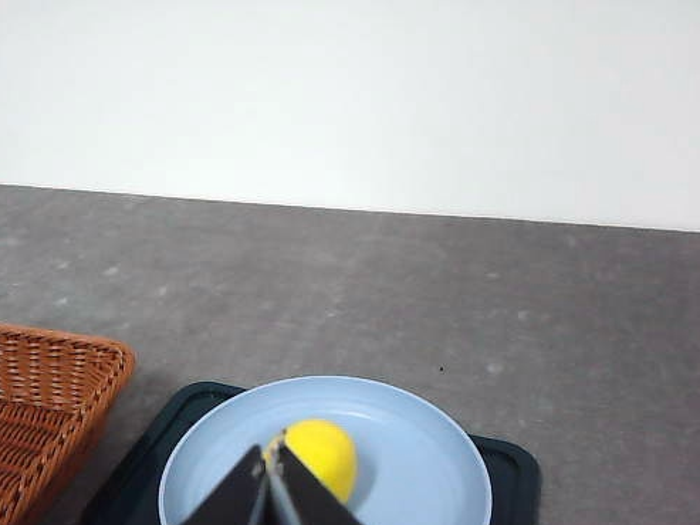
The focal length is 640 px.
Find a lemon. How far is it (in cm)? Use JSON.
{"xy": [325, 453], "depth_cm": 37.0}
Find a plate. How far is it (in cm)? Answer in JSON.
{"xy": [413, 490], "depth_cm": 40.1}
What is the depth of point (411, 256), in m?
0.67
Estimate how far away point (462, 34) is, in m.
0.63
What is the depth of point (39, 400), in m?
0.50
